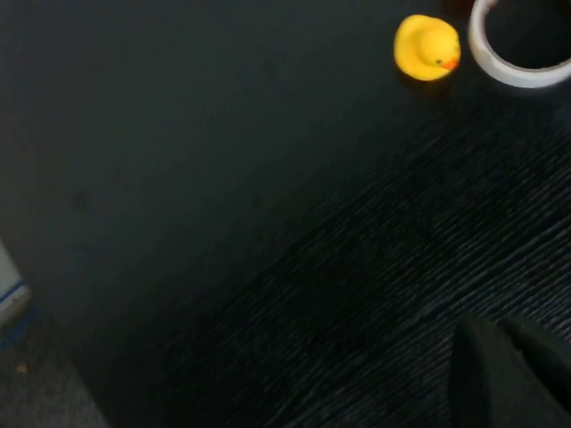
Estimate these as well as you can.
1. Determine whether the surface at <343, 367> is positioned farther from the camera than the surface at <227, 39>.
No.
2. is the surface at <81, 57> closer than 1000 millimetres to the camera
Yes.
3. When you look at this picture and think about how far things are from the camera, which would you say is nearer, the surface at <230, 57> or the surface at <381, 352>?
The surface at <381, 352>.
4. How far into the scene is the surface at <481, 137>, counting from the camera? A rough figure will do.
415 millimetres.
